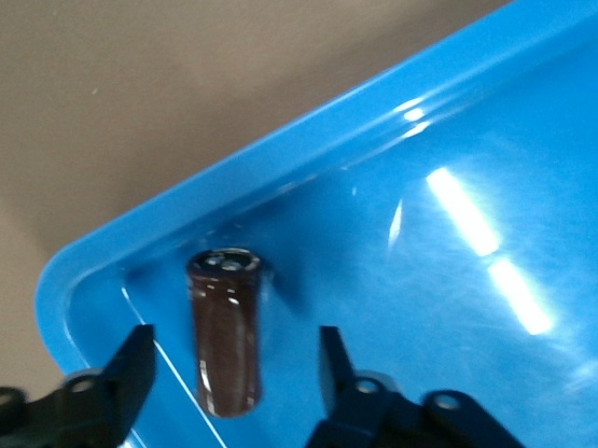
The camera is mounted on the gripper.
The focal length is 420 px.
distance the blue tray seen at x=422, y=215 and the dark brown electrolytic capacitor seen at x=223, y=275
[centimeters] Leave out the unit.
7.7
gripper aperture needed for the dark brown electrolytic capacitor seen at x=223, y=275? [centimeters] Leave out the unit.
2.3
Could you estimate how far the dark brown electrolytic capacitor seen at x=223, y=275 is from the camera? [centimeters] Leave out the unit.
15.0
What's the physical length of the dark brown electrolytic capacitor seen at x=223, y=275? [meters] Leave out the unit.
0.065
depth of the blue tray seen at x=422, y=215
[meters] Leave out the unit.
0.156
